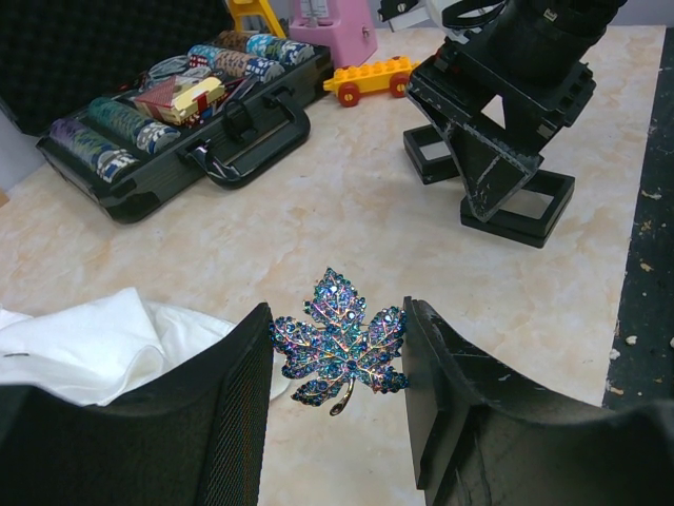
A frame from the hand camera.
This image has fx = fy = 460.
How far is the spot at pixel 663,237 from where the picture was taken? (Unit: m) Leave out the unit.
0.349
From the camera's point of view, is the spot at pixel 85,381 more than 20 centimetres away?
Yes
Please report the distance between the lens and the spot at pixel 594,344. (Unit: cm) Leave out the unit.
28.5
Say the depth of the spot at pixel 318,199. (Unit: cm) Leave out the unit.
44.9
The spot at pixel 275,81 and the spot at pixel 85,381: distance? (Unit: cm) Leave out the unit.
37.9
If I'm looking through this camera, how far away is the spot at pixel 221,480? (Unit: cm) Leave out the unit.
7.9
